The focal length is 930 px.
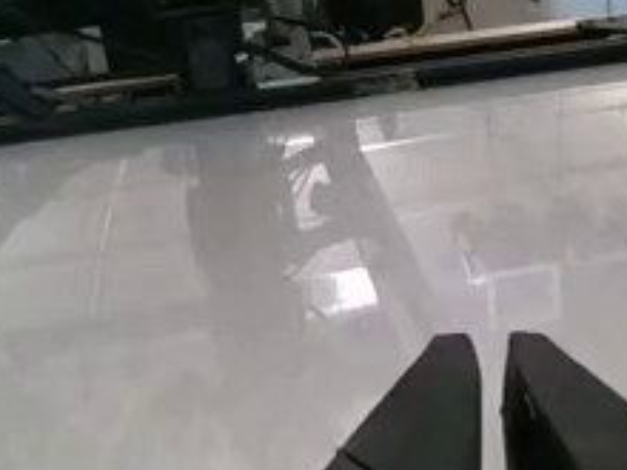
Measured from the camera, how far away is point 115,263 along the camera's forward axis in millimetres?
525

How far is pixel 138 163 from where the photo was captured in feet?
2.16

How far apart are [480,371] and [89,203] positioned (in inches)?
21.18

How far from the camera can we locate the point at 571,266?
0.46m

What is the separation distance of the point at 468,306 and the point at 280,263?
113mm

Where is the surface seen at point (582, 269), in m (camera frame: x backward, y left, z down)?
(-0.453, -0.136, 0.017)

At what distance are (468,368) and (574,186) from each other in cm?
46.8

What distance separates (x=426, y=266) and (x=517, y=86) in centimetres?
29.7

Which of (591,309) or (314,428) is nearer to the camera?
(314,428)

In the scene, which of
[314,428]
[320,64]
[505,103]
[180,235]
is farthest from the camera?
[320,64]

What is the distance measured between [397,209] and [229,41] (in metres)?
0.26

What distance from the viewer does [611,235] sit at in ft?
1.57

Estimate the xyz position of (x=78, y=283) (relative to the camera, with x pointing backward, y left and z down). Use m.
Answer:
(-0.510, 0.124, 0.026)

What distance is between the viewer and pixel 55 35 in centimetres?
110.0

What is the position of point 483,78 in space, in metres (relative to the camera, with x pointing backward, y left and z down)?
(-0.743, -0.140, -0.128)

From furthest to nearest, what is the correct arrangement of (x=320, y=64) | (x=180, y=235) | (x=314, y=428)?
(x=320, y=64) → (x=180, y=235) → (x=314, y=428)

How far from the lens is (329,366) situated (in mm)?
408

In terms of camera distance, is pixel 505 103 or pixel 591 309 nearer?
pixel 591 309

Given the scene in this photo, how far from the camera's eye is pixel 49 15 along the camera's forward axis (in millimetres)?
1078

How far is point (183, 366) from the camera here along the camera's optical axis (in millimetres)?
421

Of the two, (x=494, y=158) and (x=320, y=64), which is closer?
(x=494, y=158)

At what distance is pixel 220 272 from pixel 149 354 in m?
0.08

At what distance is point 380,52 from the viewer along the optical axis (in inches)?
31.09
